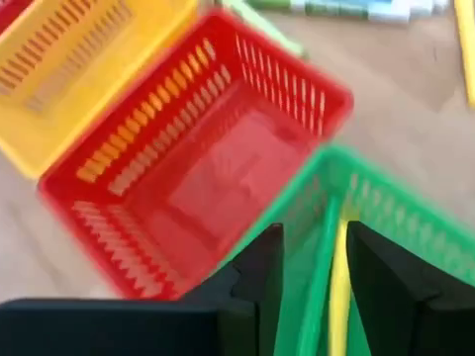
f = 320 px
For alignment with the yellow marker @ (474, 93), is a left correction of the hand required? Nope
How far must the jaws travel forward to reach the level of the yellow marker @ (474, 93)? Moving straight along its axis, the tool tip reaches the level of the yellow marker @ (474, 93) after 11.6 centimetres.
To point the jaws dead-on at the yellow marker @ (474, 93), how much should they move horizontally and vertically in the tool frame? In gripper coordinates, pointing the fingers straight at the yellow marker @ (474, 93) calls for a shift of 11.3 centimetres right and 3.6 centimetres up.
